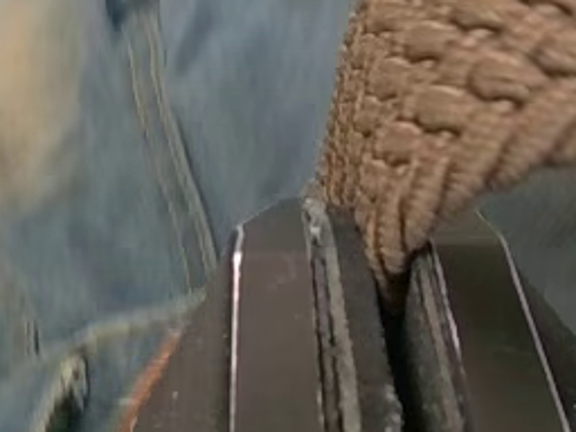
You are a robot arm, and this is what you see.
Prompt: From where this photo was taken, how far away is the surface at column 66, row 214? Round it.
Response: 28 cm.

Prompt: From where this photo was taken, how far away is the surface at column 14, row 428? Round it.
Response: 25 cm.

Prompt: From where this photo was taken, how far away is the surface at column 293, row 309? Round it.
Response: 7 cm.

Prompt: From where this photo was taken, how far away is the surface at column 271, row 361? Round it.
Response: 7 cm.

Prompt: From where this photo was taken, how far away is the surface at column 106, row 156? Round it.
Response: 28 cm.

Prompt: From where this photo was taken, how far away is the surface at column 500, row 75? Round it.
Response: 7 cm.

